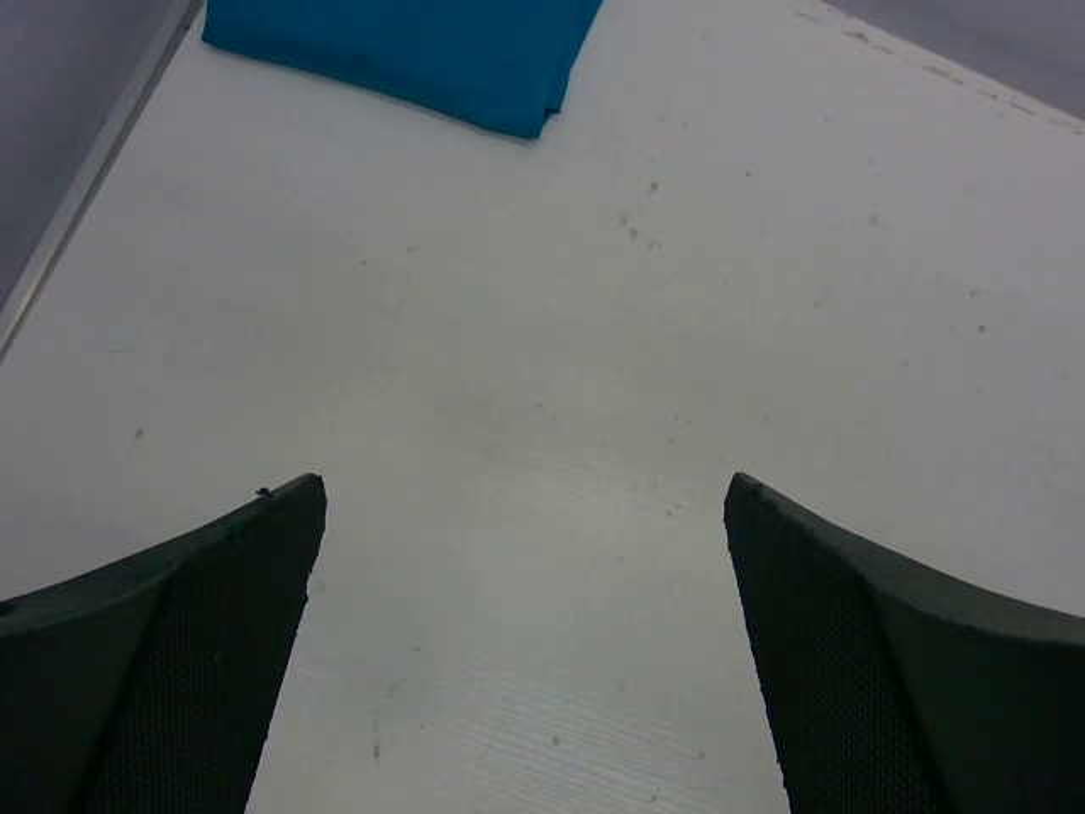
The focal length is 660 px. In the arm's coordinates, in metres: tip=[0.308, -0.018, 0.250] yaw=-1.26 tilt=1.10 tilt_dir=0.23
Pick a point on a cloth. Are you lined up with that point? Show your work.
Cloth: at (487, 63)
Spot straight below the gripper: (464, 557)
Offset right in the image ≈ 0.001 m
Offset up in the image ≈ 0.299 m
Image right, in the arm's axes = (cos(yaw), sin(yaw)) = (cos(-1.26), sin(-1.26)) = (0.306, -0.952)
Image up, in the arm's axes = (-sin(yaw), cos(yaw)) = (0.952, 0.306)
Move = offset right × image right + offset up × image up = 0.001 × (0.306, -0.952) + 0.299 × (0.952, 0.306) = (0.285, 0.091) m
Target = tip + move = (0.308, -0.018) + (0.285, 0.091) = (0.593, 0.073) m
Distance to move = √(0.285² + 0.091²) = 0.299 m
Lined up (within 0.02 m)? 0.299 ≥ 0.02, so no
